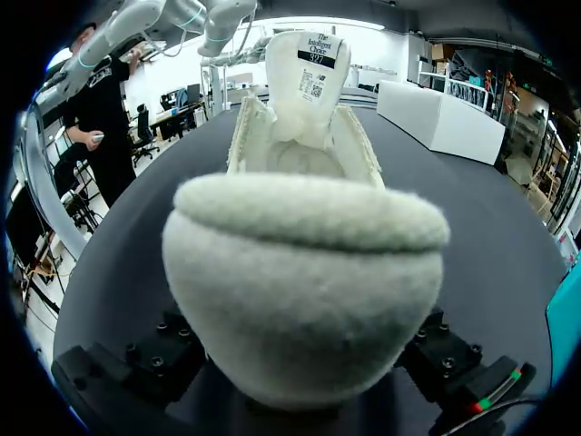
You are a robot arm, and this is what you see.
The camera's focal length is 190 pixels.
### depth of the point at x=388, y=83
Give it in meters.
~0.459 m

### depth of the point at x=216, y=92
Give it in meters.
~1.474 m

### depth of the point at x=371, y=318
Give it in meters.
~0.040 m

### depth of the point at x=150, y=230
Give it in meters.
~0.183 m

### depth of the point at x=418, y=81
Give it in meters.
~2.881 m

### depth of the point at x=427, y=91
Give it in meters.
~0.294 m

